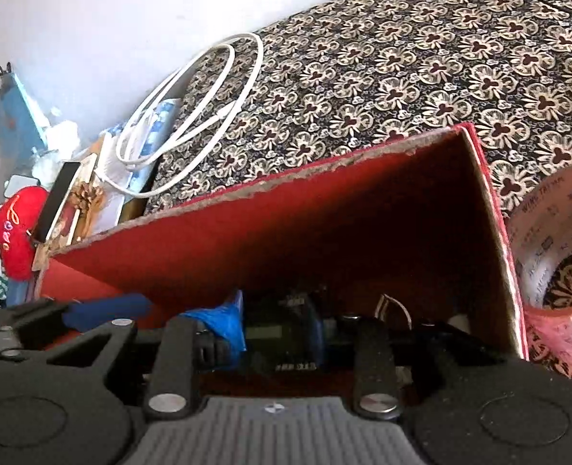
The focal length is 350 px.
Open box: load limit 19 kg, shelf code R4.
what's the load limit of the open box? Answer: 19 kg
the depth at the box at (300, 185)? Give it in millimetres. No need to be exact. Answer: 138 mm from the camera.
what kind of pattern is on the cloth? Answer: It has a repeating floral print in cream and brown on a dark background.
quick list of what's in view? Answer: An open cardboard box with dark items inside, a looped white cable, a patterned cloth, a roll of tape at the right, some clutter at the left and the black gripper in front.
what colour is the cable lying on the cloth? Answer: The cable is white.
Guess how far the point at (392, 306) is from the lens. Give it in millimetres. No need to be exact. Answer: The camera is 210 mm from the point at (392, 306).
